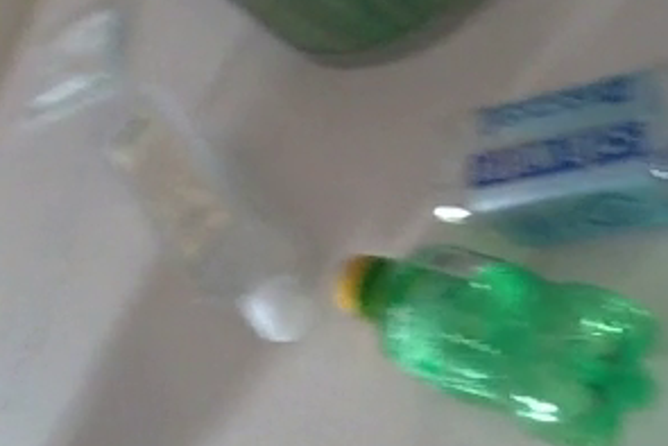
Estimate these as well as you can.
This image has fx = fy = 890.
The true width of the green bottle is 2 inches.
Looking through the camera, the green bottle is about 13 inches away.
